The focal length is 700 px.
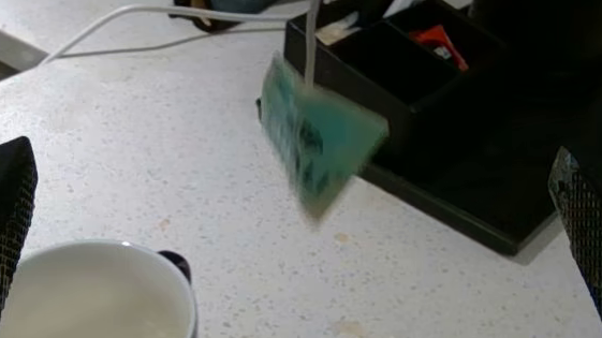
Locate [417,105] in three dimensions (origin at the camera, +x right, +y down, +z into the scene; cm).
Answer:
(7.9, -4.4, 48.8)

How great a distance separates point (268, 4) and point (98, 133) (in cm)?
30.2

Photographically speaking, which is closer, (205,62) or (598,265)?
(598,265)

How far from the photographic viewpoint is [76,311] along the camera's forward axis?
0.279 m

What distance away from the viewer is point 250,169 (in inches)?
20.27

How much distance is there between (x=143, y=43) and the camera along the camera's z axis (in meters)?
0.669

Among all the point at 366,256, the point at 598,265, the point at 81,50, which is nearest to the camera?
the point at 598,265

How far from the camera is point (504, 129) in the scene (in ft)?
1.902

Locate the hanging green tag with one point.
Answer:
(318, 141)

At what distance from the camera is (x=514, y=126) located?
584mm

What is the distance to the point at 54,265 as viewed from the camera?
0.286 metres

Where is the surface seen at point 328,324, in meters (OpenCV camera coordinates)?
(0.015, 0.091, 0.399)

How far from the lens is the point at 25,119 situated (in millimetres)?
537

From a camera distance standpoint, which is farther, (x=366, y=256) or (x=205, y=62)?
(x=205, y=62)

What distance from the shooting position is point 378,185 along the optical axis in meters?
0.512

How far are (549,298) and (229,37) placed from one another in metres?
0.411

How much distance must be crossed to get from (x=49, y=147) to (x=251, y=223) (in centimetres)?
17.2

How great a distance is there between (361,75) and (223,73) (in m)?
0.184
